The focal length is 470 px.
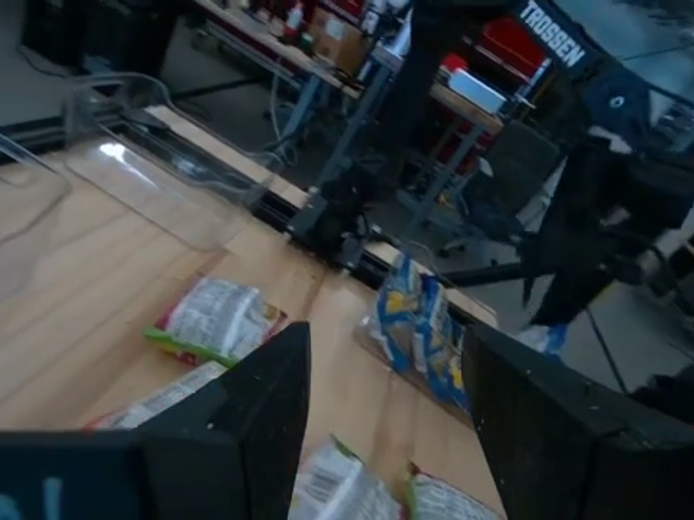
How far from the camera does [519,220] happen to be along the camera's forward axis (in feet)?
11.815

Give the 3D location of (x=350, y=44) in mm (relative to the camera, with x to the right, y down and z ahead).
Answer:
(22, -1291, 2799)

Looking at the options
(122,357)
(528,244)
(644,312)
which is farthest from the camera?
(644,312)

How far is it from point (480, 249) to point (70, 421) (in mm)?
3503

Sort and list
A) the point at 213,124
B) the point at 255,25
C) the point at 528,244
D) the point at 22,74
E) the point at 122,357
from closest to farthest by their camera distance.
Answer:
the point at 122,357 → the point at 528,244 → the point at 22,74 → the point at 255,25 → the point at 213,124

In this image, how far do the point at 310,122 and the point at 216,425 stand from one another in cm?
379.8

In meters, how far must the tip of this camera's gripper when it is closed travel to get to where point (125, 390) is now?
0.368

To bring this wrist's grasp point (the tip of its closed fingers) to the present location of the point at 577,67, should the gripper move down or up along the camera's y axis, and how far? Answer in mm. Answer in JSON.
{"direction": "up", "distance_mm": 231}

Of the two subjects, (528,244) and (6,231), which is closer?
(6,231)

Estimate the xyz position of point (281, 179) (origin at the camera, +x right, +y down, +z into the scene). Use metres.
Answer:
(-0.124, -0.151, 0.886)

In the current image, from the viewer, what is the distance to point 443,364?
597 mm

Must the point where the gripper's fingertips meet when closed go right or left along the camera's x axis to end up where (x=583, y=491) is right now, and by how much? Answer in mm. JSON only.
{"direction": "right", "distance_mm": 20}

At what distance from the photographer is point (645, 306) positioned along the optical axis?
199.28 inches

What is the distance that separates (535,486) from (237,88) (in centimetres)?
421.6

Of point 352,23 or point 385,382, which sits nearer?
point 385,382

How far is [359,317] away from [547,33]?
1.391ft

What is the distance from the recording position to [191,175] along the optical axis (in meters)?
0.737

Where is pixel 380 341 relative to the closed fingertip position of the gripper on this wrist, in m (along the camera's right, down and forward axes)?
(0.034, 0.086, 0.500)

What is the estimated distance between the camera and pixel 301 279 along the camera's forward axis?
0.676 meters

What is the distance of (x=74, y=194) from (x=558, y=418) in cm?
62.7

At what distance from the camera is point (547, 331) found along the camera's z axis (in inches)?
26.85

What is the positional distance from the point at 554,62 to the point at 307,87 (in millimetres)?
2842

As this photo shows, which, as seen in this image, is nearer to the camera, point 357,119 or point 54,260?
point 54,260

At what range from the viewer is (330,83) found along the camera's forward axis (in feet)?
9.028

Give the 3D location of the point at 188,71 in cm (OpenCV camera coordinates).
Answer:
(-124.3, -148.1, 367.6)

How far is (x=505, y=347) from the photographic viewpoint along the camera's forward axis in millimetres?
89

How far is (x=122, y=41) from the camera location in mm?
2635
